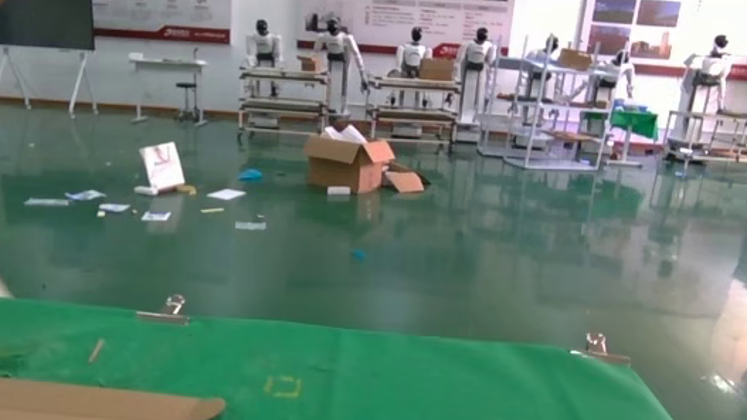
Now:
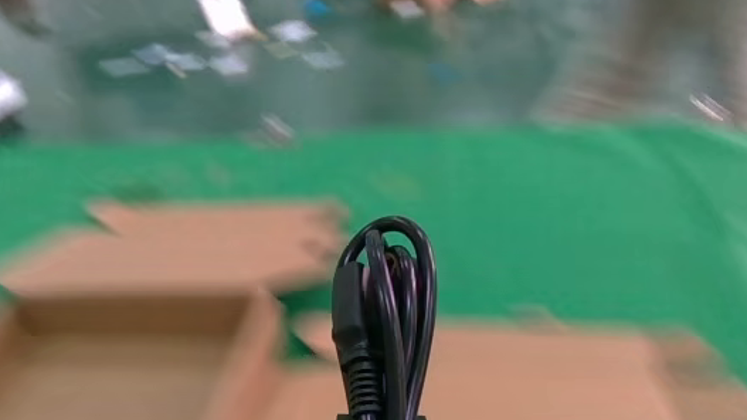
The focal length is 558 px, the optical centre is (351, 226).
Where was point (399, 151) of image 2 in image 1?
[295, 348]
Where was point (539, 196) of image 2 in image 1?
[429, 418]
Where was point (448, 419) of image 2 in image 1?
out of view
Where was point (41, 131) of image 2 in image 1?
out of view
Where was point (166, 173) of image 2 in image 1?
[40, 343]
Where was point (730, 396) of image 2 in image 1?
out of view
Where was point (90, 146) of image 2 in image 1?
out of view
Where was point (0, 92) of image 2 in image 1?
out of view
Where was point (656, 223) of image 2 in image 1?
out of view
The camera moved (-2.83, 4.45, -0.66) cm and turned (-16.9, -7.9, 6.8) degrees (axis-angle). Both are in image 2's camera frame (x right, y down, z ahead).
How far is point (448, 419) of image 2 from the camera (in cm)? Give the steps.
Match in image 1: out of view, so can't triangulate
Estimated depth ≈ 36.2 cm
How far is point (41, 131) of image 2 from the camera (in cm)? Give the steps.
Match in image 1: out of view, so can't triangulate
Estimated depth ≈ 307.5 cm
